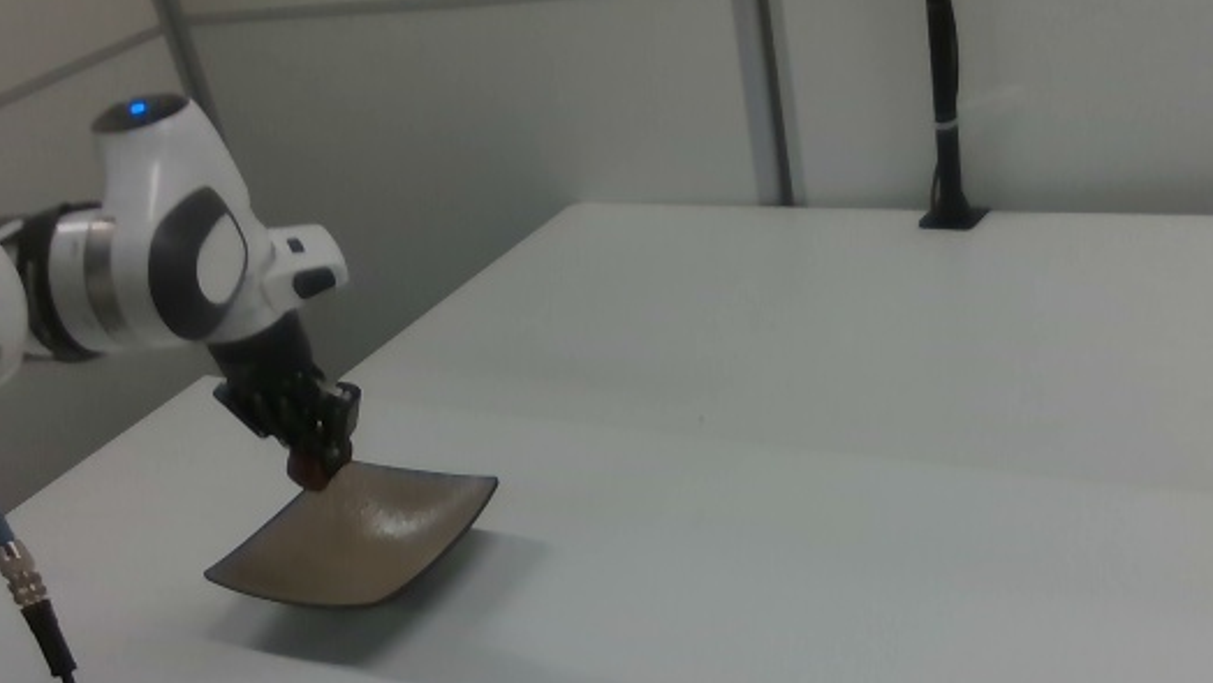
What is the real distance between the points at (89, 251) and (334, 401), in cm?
25.2
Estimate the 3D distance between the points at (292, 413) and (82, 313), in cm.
24.2
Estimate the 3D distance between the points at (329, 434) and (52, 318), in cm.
27.5
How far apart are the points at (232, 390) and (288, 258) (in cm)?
16.4
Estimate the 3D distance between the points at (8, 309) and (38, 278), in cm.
21.9
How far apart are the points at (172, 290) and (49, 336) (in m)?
0.10
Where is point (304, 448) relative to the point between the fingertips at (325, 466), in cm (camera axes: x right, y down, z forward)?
-1.6, -1.6, -1.1
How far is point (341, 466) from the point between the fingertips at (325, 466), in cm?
2.8
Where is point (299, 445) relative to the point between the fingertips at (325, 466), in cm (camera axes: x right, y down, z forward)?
-1.8, -1.8, -1.7
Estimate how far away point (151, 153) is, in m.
0.96
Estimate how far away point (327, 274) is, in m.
1.09
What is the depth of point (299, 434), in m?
1.23
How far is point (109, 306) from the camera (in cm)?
94.4
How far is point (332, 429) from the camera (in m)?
1.18
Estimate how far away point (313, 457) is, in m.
1.25
